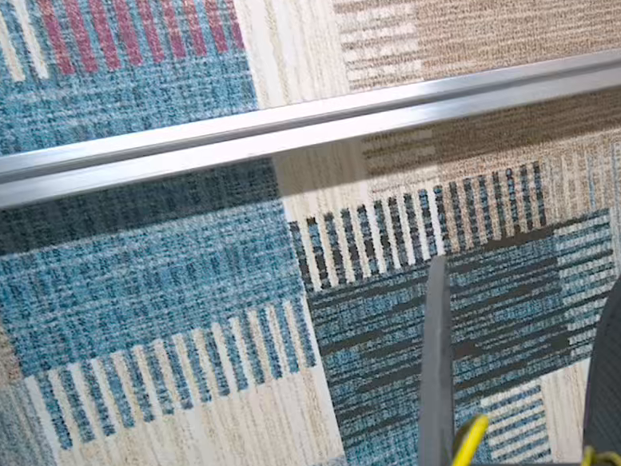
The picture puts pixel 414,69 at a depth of 47.1 centimeters.
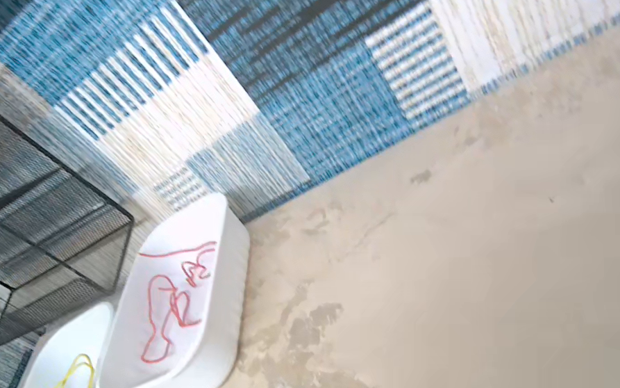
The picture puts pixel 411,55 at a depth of 52.5 centimeters.
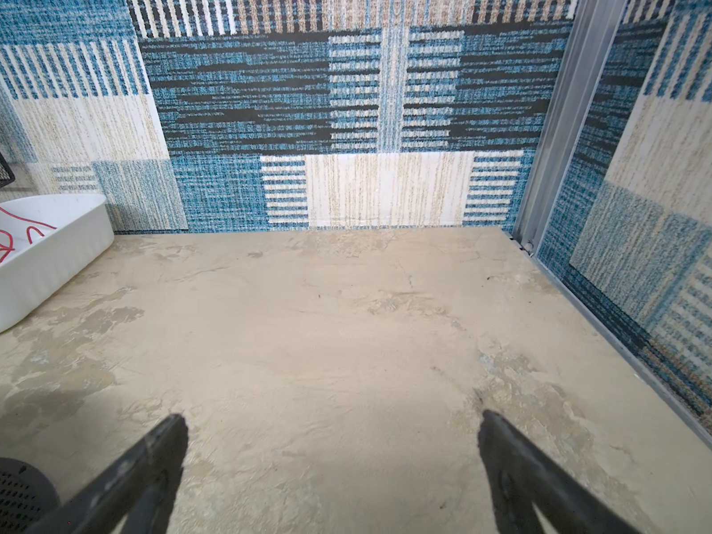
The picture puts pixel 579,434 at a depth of 22.9 centimeters.
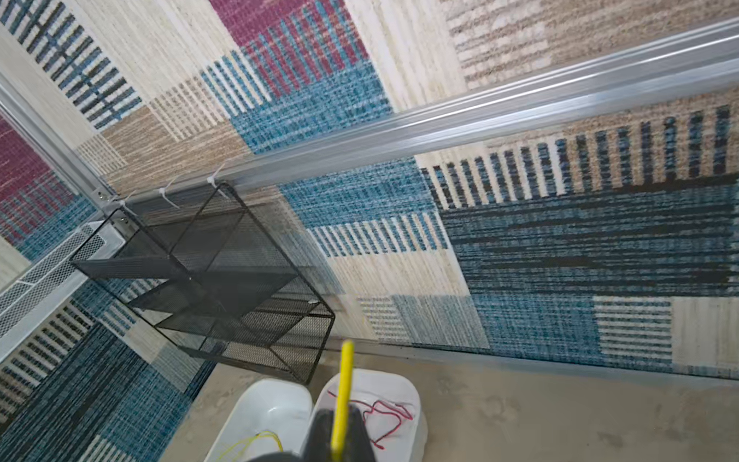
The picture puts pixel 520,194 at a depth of 40.5 centimeters.
